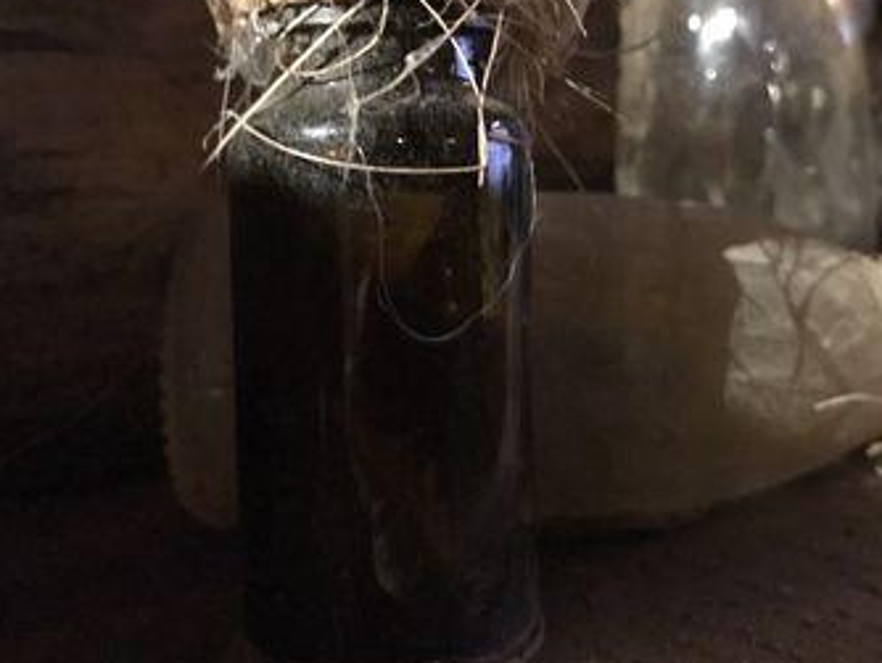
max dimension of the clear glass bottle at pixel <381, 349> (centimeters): 6.3
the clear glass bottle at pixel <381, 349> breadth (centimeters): 2.8
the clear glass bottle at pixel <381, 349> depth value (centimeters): 18.3
